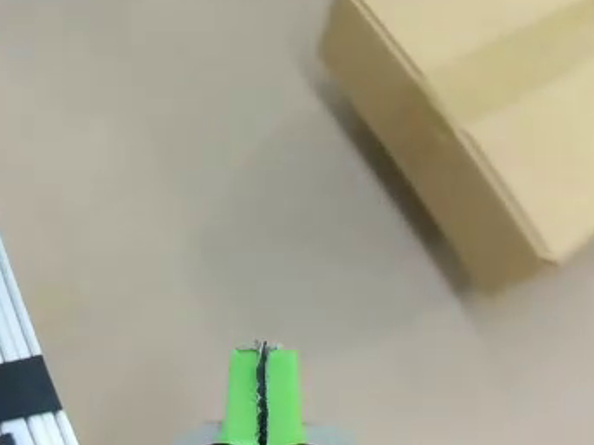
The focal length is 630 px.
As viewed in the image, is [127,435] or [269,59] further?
[269,59]

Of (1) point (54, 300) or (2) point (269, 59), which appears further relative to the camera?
(2) point (269, 59)

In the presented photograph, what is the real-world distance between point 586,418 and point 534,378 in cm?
6.7

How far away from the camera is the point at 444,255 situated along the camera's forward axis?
0.54 m

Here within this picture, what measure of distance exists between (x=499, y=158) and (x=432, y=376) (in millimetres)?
193

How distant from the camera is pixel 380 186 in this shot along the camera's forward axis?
0.55m

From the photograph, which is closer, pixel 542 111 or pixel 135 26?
pixel 542 111

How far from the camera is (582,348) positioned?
0.53m

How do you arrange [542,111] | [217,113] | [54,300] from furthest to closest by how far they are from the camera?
[217,113] > [54,300] > [542,111]

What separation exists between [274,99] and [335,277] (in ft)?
0.58

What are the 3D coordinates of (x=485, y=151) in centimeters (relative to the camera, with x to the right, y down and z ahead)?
(12.8, -4.7, 41.0)

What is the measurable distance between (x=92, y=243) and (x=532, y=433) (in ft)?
1.33

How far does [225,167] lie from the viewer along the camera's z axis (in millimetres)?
537

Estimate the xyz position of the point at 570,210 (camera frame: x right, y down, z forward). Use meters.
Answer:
(0.189, -0.008, 0.405)

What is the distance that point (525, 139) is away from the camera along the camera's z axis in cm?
41.7

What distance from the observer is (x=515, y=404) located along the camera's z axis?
500 millimetres

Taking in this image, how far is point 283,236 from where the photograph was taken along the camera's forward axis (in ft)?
1.71

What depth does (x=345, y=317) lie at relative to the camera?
50.6cm

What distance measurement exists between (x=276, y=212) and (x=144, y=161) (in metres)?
0.12

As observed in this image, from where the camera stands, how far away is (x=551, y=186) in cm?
40.8

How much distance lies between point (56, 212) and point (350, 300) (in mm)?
257

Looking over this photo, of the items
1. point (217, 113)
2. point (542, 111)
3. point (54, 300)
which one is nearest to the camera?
point (542, 111)

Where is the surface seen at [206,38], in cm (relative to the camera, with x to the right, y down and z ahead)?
(-8.5, -17.8, 58.5)
